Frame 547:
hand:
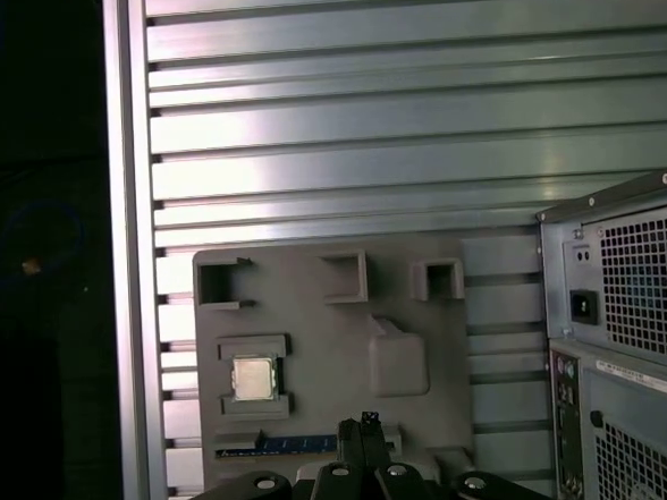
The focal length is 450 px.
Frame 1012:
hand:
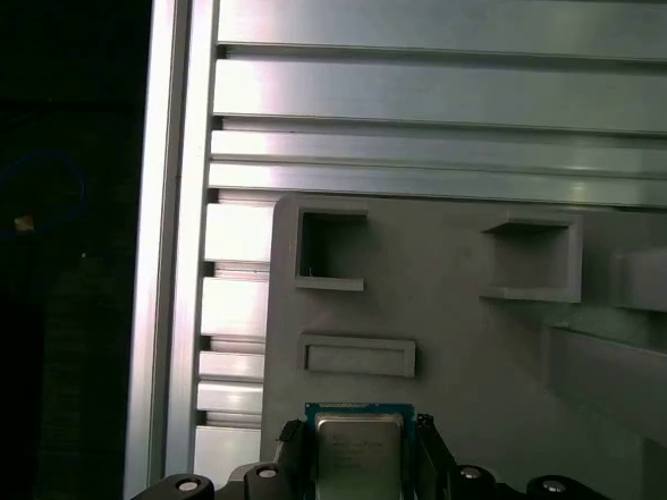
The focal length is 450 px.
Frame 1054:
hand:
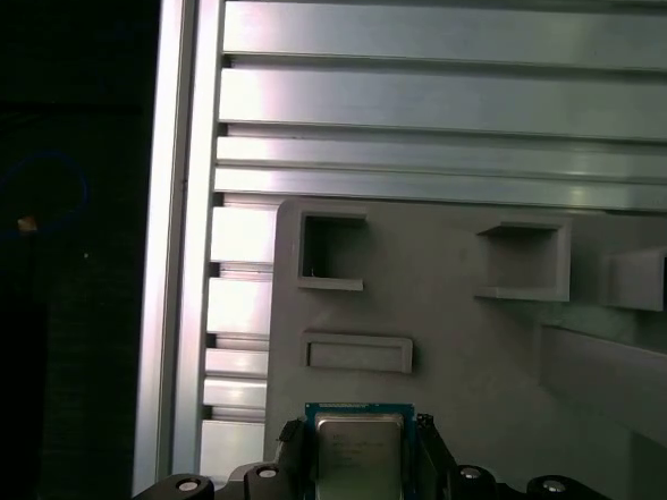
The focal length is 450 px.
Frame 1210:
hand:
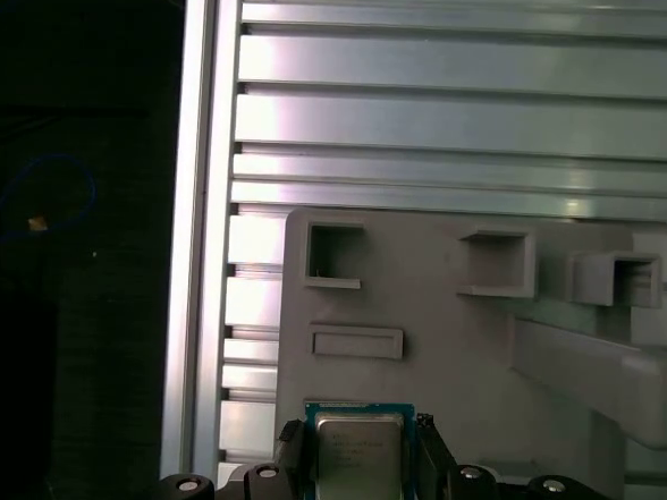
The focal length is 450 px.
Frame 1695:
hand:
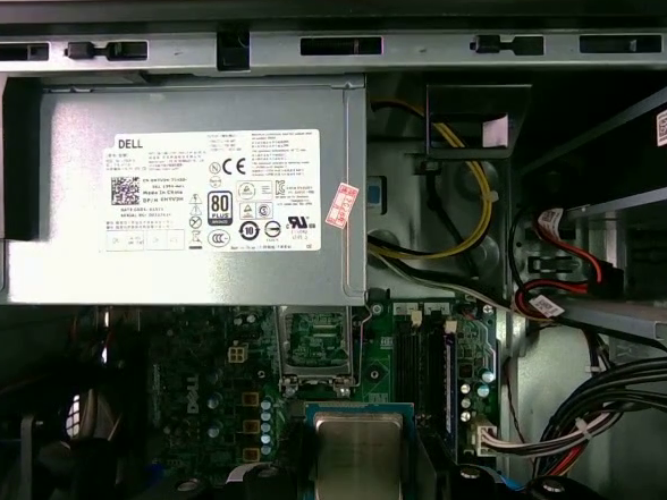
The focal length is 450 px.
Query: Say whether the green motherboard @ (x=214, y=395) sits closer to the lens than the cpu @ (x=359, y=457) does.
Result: No
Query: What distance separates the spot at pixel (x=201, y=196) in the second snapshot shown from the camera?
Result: The distance from the camera to the spot at pixel (x=201, y=196) in the second snapshot shown comes out to 9.6 inches.
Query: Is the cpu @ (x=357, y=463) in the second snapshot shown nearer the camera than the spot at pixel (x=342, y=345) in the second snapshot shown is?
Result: Yes
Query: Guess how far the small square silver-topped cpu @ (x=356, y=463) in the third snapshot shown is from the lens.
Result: The camera depth at the small square silver-topped cpu @ (x=356, y=463) in the third snapshot shown is 5.5 inches.
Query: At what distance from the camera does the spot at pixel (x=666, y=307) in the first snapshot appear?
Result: The camera sees the spot at pixel (x=666, y=307) in the first snapshot at a depth of 9.3 inches.
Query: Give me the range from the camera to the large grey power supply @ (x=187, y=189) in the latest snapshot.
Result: Measured from the camera, the large grey power supply @ (x=187, y=189) in the latest snapshot is 6.3 inches away.
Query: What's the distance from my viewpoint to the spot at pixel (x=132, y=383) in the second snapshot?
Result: In camera coordinates, the spot at pixel (x=132, y=383) in the second snapshot has a depth of 9.3 inches.
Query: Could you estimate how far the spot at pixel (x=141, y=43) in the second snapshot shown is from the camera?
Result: Relative to the camera, the spot at pixel (x=141, y=43) in the second snapshot shown sits at a depth of 44.7 inches.
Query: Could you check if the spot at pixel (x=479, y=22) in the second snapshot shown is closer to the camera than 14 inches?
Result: Yes
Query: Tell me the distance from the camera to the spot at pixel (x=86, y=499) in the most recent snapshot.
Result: As far as I can tell, the spot at pixel (x=86, y=499) in the most recent snapshot is 7.5 inches from the camera.
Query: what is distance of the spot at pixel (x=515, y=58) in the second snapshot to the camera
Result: The spot at pixel (x=515, y=58) in the second snapshot has a depth from the camera of 9.6 inches.
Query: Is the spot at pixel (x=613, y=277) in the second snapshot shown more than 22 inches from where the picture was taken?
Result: No
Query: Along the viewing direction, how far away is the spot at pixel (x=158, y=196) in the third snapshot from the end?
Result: The distance from the camera to the spot at pixel (x=158, y=196) in the third snapshot from the end comes out to 10.0 inches.
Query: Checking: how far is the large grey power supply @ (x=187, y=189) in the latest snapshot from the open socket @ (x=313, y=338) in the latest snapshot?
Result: Measured in 3D, the distance from the large grey power supply @ (x=187, y=189) in the latest snapshot to the open socket @ (x=313, y=338) in the latest snapshot is 6.5 inches.
